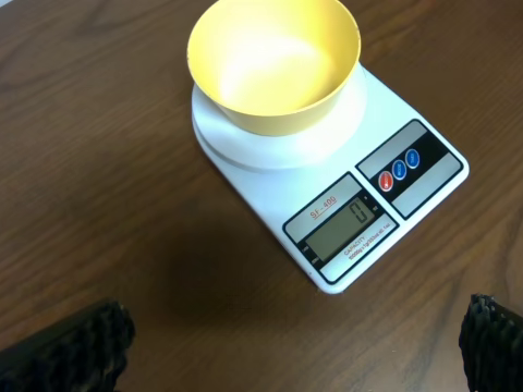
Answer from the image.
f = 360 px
what is distance of the white scale at (x=385, y=186) to the camera
A) 6 centimetres B) 57 centimetres C) 12 centimetres D) 27 centimetres
=> D) 27 centimetres
How much reach is still needed along the approach axis to get level with the pale-yellow bowl at (x=274, y=65)?
A) 12 centimetres B) 23 centimetres
=> B) 23 centimetres
Check whether the white scale at (x=385, y=186) lies right of the TCP.
A) Yes B) No
=> A) Yes
If the end effector should aim straight at the pale-yellow bowl at (x=274, y=65), what in-plane move is needed?
A) left: 2 centimetres and down: 4 centimetres B) right: 2 centimetres and down: 4 centimetres C) right: 2 centimetres and up: 4 centimetres D) left: 2 centimetres and up: 4 centimetres
=> D) left: 2 centimetres and up: 4 centimetres
